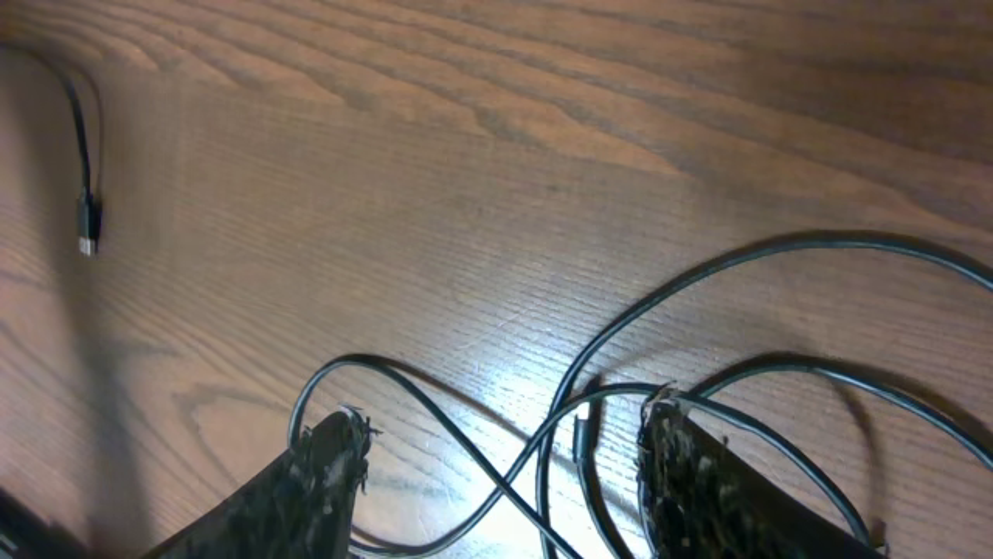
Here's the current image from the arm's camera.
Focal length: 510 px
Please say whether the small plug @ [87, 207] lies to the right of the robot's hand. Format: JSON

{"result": false}

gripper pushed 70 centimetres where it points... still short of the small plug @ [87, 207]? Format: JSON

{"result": false}

